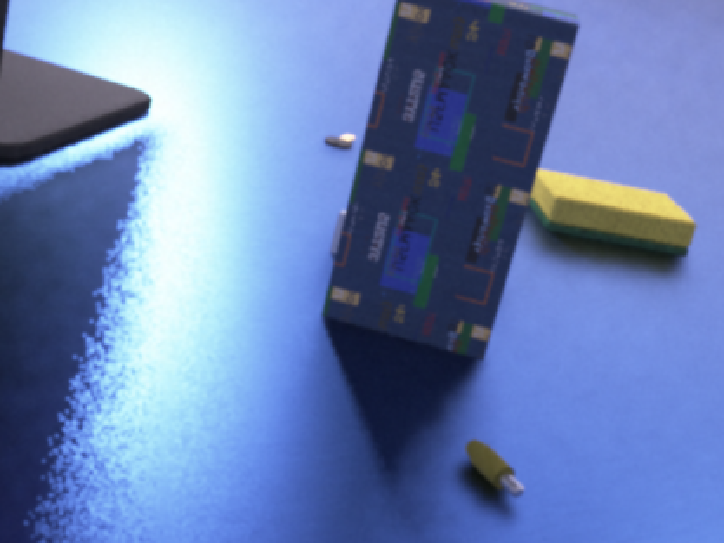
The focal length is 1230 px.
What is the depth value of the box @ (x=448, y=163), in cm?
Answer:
58.8 cm
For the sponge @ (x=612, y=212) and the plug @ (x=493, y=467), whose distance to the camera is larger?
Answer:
The sponge
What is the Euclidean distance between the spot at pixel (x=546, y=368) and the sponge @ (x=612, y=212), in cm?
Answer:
26.0 cm
